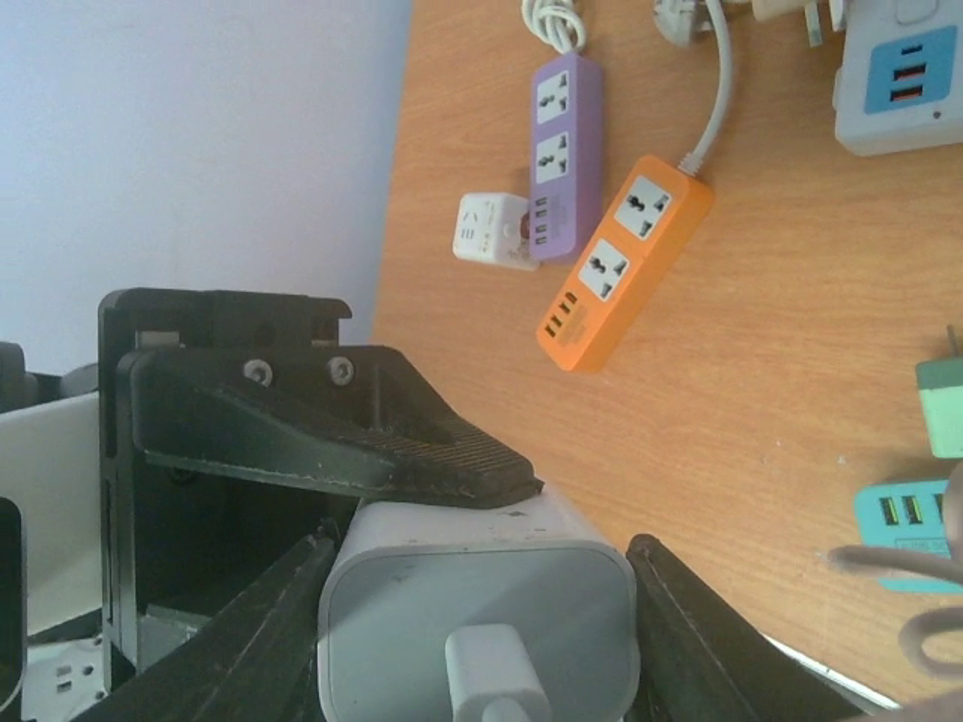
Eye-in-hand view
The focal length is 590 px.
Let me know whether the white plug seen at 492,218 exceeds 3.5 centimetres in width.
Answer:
yes
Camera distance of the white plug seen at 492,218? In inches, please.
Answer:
~18.6 inches
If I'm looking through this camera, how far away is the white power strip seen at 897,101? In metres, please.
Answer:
~0.282 metres
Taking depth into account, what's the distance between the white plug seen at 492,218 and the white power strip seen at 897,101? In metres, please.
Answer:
~0.269 metres
